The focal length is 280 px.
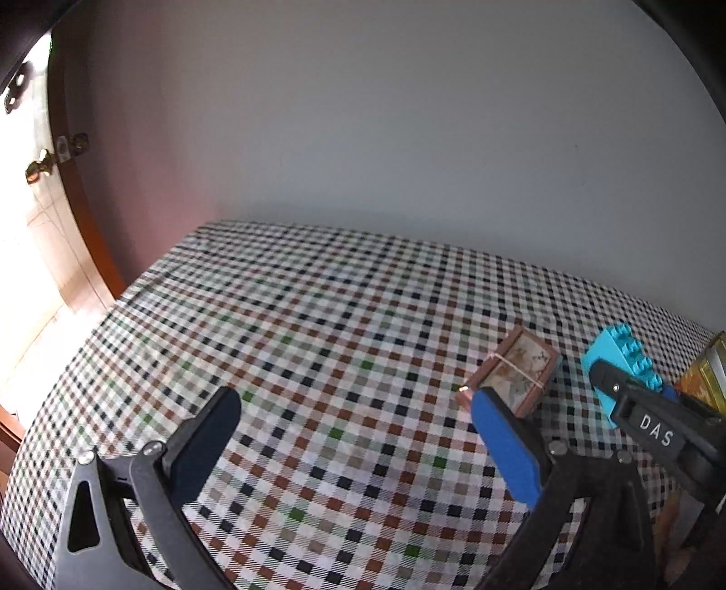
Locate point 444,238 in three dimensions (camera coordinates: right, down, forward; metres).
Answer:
(0.148, -0.115, 0.431)

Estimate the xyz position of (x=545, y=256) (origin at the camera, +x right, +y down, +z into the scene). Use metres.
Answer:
(0.318, -0.087, 0.379)

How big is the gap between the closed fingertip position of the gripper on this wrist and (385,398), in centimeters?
13.5

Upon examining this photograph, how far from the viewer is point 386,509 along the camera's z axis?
17.7 centimetres

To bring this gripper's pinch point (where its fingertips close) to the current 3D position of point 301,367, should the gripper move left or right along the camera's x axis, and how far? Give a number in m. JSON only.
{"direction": "left", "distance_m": 0.054}

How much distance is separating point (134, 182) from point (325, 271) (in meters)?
0.661

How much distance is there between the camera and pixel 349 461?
21.0 cm

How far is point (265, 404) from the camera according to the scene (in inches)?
9.79

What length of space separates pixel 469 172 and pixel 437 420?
1.093ft

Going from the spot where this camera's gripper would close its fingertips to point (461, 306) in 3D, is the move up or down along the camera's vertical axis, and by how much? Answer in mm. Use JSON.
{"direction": "up", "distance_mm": 37}

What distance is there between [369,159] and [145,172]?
0.591m

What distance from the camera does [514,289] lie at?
0.353m

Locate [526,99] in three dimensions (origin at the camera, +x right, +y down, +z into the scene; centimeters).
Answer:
(23.3, -28.3, 24.2)

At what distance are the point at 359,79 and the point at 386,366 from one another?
0.386 m

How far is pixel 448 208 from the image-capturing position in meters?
0.395

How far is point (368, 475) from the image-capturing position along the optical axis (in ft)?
0.657

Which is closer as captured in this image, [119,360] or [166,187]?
[119,360]

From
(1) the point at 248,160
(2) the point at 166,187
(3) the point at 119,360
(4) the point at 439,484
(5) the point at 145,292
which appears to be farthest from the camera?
(2) the point at 166,187

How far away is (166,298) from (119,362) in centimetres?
12.9

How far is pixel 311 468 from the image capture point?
206 mm

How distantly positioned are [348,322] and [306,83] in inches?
14.35

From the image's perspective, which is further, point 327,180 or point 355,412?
point 327,180

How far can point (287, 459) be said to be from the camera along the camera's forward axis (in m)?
0.211

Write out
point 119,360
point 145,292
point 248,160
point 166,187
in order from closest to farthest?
point 119,360, point 145,292, point 248,160, point 166,187

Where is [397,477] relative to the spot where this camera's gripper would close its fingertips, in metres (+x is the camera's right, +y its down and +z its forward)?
(0.035, 0.104, 0.067)

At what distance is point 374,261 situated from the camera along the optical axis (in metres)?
0.405

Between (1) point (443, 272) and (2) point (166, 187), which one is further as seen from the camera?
(2) point (166, 187)
